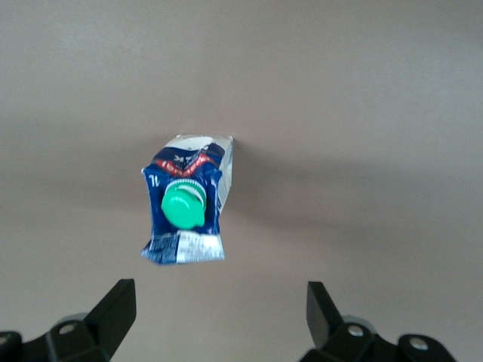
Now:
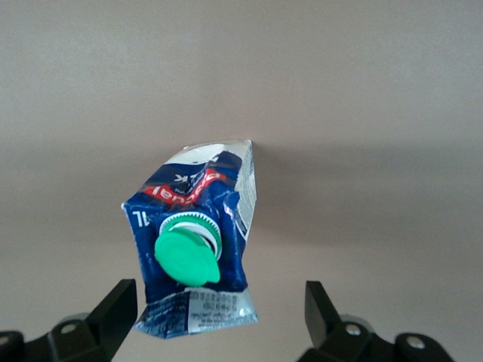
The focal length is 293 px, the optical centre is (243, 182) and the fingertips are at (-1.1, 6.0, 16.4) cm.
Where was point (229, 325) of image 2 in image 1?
[205, 259]
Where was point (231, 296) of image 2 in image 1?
[208, 240]
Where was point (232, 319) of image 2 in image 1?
[207, 255]
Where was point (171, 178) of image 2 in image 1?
[172, 157]
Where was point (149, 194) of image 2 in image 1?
[159, 166]
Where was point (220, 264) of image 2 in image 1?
[205, 215]
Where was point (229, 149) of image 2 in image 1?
[216, 142]
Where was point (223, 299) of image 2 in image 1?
[203, 241]
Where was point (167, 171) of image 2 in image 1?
[169, 152]
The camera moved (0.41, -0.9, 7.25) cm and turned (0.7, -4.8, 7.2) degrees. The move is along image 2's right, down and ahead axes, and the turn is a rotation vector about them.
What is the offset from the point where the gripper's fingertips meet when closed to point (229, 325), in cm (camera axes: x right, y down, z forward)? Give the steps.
Same point in image 1: (205, 259)
Lens distortion: small
Without the rotation = (205, 259) rotated by (-0.7, 4.8, -7.2) degrees = (240, 265)
Disparity in y = 265 - 325 = -60 px
Pixels from centre = 265 - 182 = 83 px
Depth = (focal length * move down - pixels from centre * move ahead) / disparity = (293 * (-0.9) - 83 * 7.25) / (-60) = (-263.7 - 601.75) / (-60) = -865.45 / (-60) = 14.4 cm
Right of the camera = (x - centre x) * depth / focal length = (229 - 243) * 14.4 / 293 = -0.7 cm
Down from the camera = (y - centre y) * depth / focal length = (325 - 182) * 14.4 / 293 = 7.0 cm
Offset = (right, down, depth) - fingertips = (-0.7, 7.0, 14.4) - (-1.1, 6.0, 16.4) = (0.4, 1.0, -2.0) cm
Would the fingertips close on that exact spot? yes
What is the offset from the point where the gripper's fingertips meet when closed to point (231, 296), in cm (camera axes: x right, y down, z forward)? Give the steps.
Same point in image 1: (208, 240)
Lens distortion: small
Without the rotation = (208, 240) rotated by (-0.7, 4.8, -7.2) degrees = (240, 246)
Disparity in y = 246 - 296 = -50 px
Pixels from centre = 246 - 182 = 64 px
Depth = (focal length * move down - pixels from centre * move ahead) / disparity = (293 * (-0.9) - 64 * 7.25) / (-50) = (-263.7 - 464) / (-50) = -727.7 / (-50) = 14.6 cm
Right of the camera = (x - centre x) * depth / focal length = (231 - 243) * 14.6 / 293 = -0.6 cm
Down from the camera = (y - centre y) * depth / focal length = (296 - 182) * 14.6 / 293 = 5.7 cm
Offset = (right, down, depth) - fingertips = (-0.6, 5.7, 14.6) - (-1.1, 6.0, 16.4) = (0.5, -0.3, -1.8) cm
Would the fingertips close on that exact spot? yes
